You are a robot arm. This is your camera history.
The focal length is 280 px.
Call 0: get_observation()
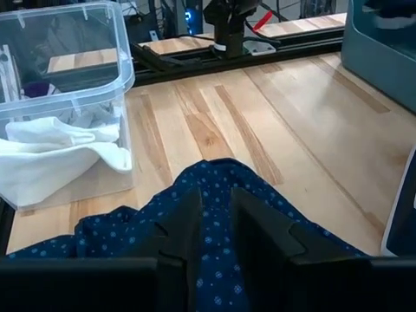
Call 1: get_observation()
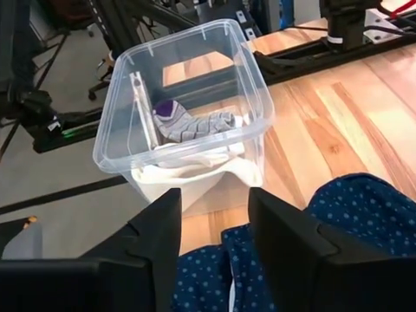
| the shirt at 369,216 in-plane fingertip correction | 6.8 in to the right and 4.3 in down. |
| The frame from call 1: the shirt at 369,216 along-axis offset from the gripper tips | 6.2 in. |
